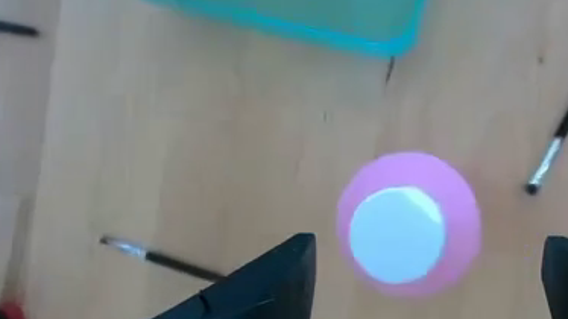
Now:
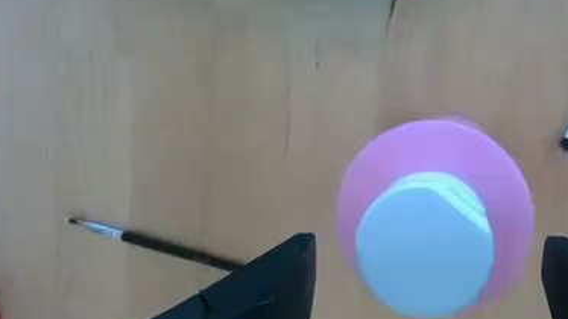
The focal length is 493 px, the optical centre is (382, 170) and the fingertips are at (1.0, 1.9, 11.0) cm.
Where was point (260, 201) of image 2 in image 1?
[267, 228]
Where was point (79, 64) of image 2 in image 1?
[123, 108]
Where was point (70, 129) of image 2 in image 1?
[110, 161]
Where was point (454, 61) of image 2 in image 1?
[438, 119]
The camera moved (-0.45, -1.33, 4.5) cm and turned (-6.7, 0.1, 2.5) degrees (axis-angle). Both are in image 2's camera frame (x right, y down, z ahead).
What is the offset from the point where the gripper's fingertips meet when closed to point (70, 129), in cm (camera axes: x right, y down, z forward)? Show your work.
Match in image 1: (110, 161)
Lens distortion: small
Without the rotation = (110, 161) rotated by (6.7, -0.1, -2.5) degrees = (105, 115)
Parallax in x = 105 - 70 = 35 px
Pixels from centre = 105 - 382 = -277 px
Depth = (focal length × move right - pixels from centre × move ahead) / parallax = (493 × (-0.45) - (-277) × 4.5) / 35 = (-221.85 - (-1246.5)) / 35 = 1024.65 / 35 = 29.3 cm
Right of the camera ≈ -18.7 cm
Down from the camera ≈ -2.5 cm
From the fingertips = (right, down, depth) - fingertips = (-18.7, -2.5, 29.3) - (1.0, 1.9, 11.0) = (-19.7, -4.4, 18.3) cm
Between the fingers? no
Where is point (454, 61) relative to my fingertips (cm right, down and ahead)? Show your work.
Match in image 1: (438, 119)
Lens distortion: small
Without the rotation = (438, 119) rotated by (6.7, -0.1, -2.5) degrees = (435, 57)
Parallax in x = 435 - 454 = -19 px
Pixels from centre = 435 - 382 = 53 px
Depth = (focal length × move right - pixels from centre × move ahead) / parallax = (493 × (-0.45) - 53 × 4.5) / (-19) = (-221.85 - 238.5) / (-19) = -460.35 / (-19) = 24.2 cm
Right of the camera = (x - centre x) × depth / focal length = (454 - 382) × 24.2 / 493 = 3.5 cm
Down from the camera = (y - centre y) × depth / focal length = (61 - 170) × 24.2 / 493 = -5.4 cm
From the fingertips = (right, down, depth) - fingertips = (3.5, -5.4, 24.2) - (1.0, 1.9, 11.0) = (2.5, -7.3, 13.2) cm
Between the fingers? no
